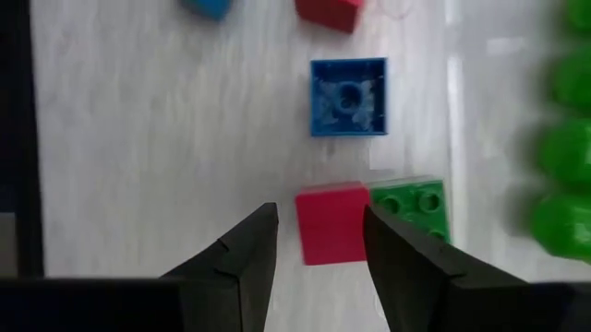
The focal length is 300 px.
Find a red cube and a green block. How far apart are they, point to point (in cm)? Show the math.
Red cube: at (331, 13), depth ≈ 13.0 cm
Green block: at (560, 216), depth ≈ 11.9 cm
Gap across the image ≈ 12.6 cm
Depth gap = 13.0 − 11.9 = 1.1 cm
Straight-line distance = √(gap across the image² + depth gap²) = √(12.6² + 1.1²) = 12.6 cm
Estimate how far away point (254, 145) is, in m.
0.155
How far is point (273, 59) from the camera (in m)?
0.151
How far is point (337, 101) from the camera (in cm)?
12.6
